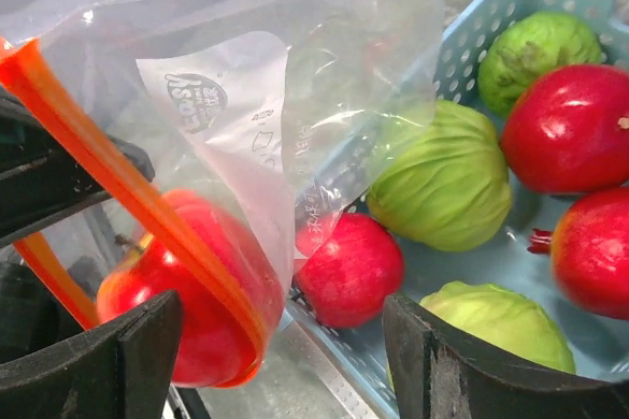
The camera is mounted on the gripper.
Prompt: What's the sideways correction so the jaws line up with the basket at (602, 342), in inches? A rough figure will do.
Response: Best guess: 7 inches right.

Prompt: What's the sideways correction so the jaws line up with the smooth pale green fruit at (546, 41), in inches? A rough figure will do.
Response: Best guess: 6 inches right.

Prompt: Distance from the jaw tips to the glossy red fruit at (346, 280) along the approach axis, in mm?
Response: 71 millimeters ahead.

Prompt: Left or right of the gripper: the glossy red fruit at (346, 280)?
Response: Looks like right.

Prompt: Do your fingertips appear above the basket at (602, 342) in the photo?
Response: Yes.

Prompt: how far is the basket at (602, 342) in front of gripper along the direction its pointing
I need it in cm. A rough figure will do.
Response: The basket at (602, 342): 4 centimeters.

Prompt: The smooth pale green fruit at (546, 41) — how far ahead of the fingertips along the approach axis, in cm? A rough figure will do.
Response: 18 centimeters ahead.

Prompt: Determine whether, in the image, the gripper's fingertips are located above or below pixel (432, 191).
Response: In the image, the gripper's fingertips are below pixel (432, 191).

